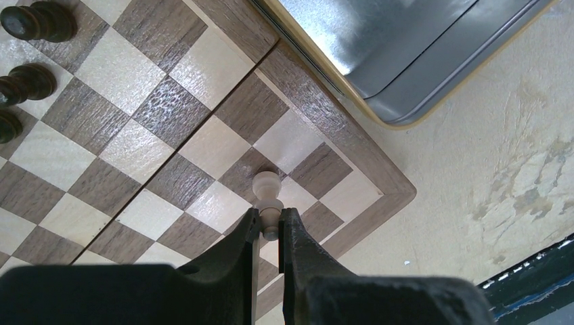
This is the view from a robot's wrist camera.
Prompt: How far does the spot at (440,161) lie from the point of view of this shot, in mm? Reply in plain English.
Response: The z-distance from the camera to the spot at (440,161) is 227 mm.

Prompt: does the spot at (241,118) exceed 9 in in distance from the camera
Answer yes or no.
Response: no

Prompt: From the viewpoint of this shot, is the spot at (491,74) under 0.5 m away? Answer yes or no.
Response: yes

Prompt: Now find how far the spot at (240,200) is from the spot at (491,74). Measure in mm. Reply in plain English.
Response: Taking depth into account, the spot at (491,74) and the spot at (240,200) are 191 mm apart.

